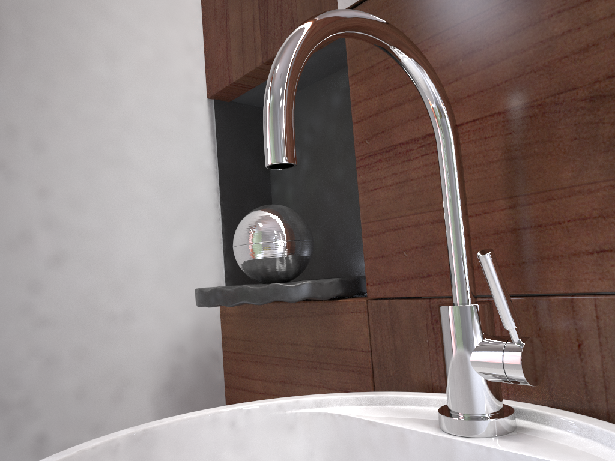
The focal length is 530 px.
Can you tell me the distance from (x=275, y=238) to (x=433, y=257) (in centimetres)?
21

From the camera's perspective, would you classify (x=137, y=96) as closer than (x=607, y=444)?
No

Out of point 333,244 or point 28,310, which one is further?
point 333,244

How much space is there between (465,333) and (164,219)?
0.50 meters

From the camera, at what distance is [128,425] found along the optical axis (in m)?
0.70

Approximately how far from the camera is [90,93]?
72 cm

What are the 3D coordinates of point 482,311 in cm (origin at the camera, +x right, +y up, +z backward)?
(13, -6, -40)

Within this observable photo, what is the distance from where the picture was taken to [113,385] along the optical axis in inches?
27.5

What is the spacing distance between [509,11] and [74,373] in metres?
0.63

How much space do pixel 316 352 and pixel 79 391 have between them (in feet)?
1.01

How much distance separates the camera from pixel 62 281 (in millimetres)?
674

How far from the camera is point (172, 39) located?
812 millimetres

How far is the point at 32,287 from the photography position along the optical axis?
0.65m

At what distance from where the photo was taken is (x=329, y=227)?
2.59 ft

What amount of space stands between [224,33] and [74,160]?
0.94ft

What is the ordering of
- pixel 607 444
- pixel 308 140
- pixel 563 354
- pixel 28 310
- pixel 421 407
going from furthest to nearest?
pixel 308 140 → pixel 28 310 → pixel 421 407 → pixel 563 354 → pixel 607 444

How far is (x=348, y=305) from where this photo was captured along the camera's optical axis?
59 cm

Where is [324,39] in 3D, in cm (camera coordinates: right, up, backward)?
(1, 12, -35)

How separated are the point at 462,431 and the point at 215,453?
0.72 ft

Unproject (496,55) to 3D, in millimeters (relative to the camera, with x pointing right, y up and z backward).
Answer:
(160, 148, -450)

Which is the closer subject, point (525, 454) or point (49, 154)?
point (525, 454)

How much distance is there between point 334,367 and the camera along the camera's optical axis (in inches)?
24.0

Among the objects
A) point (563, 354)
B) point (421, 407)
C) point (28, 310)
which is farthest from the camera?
point (28, 310)
